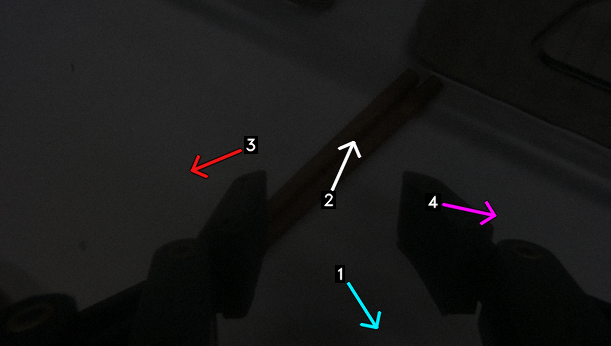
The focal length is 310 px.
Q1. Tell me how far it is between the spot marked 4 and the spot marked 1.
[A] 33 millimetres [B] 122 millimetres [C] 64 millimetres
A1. C

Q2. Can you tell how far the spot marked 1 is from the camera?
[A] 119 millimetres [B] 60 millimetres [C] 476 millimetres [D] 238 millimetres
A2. A

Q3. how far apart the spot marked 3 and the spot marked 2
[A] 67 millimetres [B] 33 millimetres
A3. A

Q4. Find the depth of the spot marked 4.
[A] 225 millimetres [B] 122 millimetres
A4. B

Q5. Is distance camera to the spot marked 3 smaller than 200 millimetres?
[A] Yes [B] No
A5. A

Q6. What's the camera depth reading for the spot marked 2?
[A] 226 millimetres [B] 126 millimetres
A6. B

